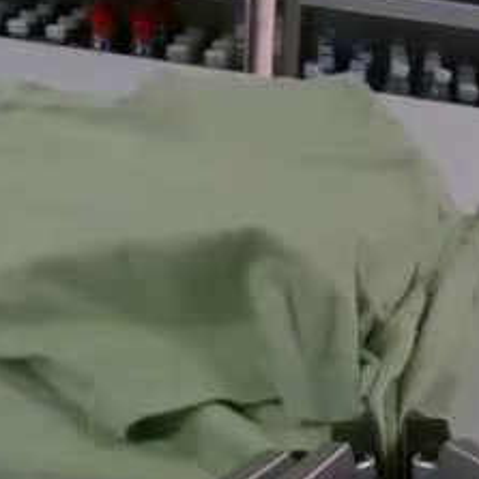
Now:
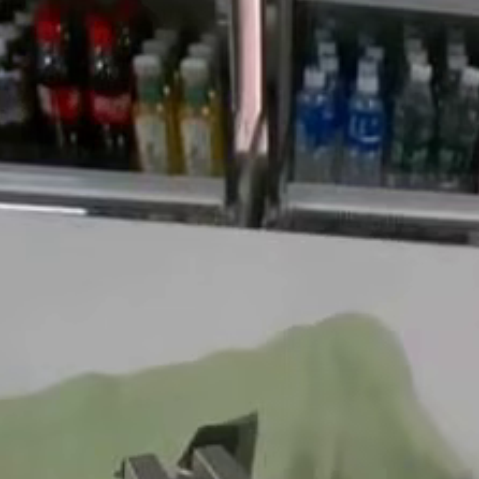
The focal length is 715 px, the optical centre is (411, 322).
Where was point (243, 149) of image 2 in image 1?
hidden
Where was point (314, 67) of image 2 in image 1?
[314, 62]
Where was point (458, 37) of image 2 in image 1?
[434, 46]
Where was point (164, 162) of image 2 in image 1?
hidden
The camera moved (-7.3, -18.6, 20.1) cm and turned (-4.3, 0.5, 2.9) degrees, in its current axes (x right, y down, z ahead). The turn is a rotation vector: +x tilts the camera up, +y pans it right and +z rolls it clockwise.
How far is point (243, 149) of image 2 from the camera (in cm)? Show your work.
In image 1: hidden, so can't triangulate
Estimated depth ≈ 107.4 cm
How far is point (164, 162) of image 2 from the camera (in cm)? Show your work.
In image 1: hidden, so can't triangulate
Estimated depth ≈ 114.7 cm
